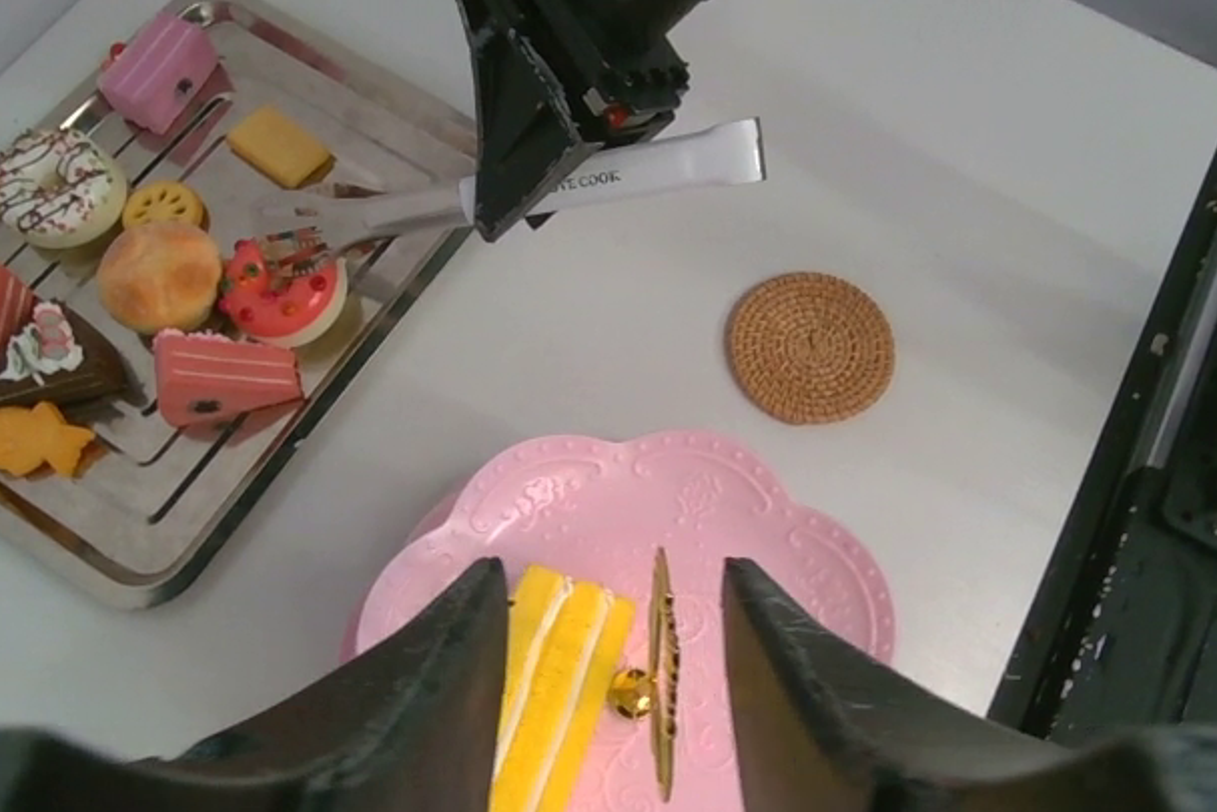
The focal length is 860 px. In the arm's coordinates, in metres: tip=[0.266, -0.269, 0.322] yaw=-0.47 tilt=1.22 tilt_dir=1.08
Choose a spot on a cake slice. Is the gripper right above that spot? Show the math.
Cake slice: at (568, 620)
Going straight down, the gripper lands at: (600, 645)
Offset right in the image ~ -0.009 m
Offset up in the image ~ 0.007 m
Image right, in the arm's axes = (cos(yaw), sin(yaw)) = (cos(-0.47), sin(-0.47)) = (0.892, -0.453)
Image up, in the arm's axes = (-sin(yaw), cos(yaw)) = (0.453, 0.892)
Move = offset right * image right + offset up * image up = -0.009 * (0.892, -0.453) + 0.007 * (0.453, 0.892) = (-0.005, 0.010) m
Goal = tip + move = (0.266, -0.269) + (-0.005, 0.010) = (0.261, -0.259) m
Distance to move = sqrt((-0.005)**2 + 0.010**2) = 0.011 m
Lined up (within 0.02 m)? 0.011 < 0.02, so yes
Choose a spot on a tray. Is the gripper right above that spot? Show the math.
Tray: at (127, 528)
Going straight down, the gripper lands at: (600, 645)
Offset right in the image ~ -0.247 m
Offset up in the image ~ 0.094 m
Image right, in the arm's axes = (cos(yaw), sin(yaw)) = (cos(-0.47), sin(-0.47)) = (0.892, -0.453)
Image up, in the arm's axes = (-sin(yaw), cos(yaw)) = (0.453, 0.892)
Move = offset right * image right + offset up * image up = -0.247 * (0.892, -0.453) + 0.094 * (0.453, 0.892) = (-0.178, 0.196) m
Goal = tip + move = (0.266, -0.269) + (-0.178, 0.196) = (0.088, -0.073) m
Distance to move = sqrt((-0.178)**2 + 0.196**2) = 0.265 m
Lined up (within 0.02 m)? 0.265 >= 0.02, so no
